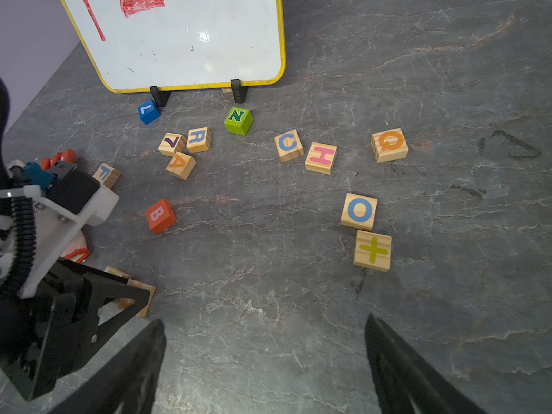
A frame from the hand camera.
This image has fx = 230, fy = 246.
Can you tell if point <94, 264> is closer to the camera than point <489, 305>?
no
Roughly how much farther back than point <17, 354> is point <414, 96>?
The gap is 5.9 inches.
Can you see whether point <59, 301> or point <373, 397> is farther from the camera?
Probably point <373, 397>.
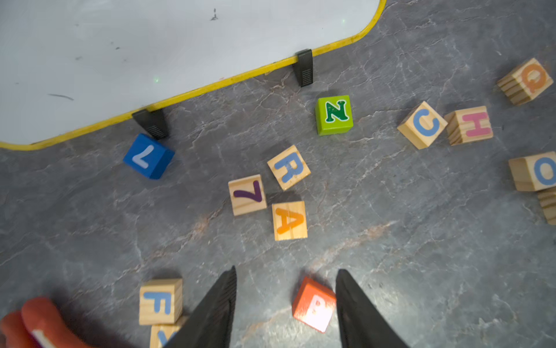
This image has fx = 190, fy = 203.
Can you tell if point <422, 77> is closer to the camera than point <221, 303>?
no
